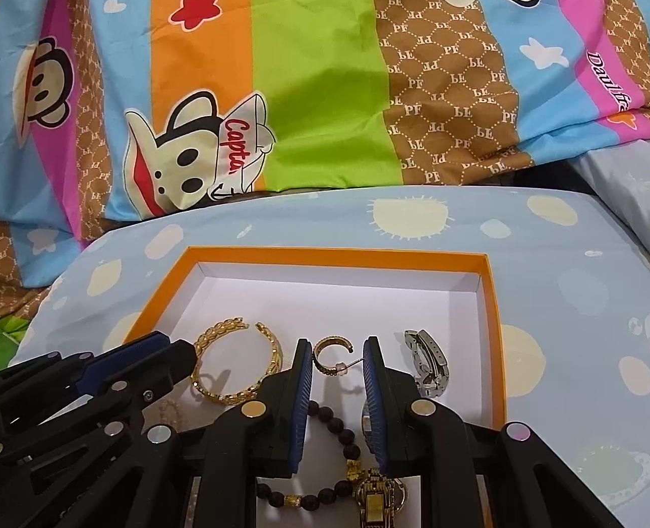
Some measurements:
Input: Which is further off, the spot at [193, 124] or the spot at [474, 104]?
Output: the spot at [193, 124]
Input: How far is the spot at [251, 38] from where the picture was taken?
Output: 0.289 m
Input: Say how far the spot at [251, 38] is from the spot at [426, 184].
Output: 0.265 m
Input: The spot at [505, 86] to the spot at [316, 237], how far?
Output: 0.263 m
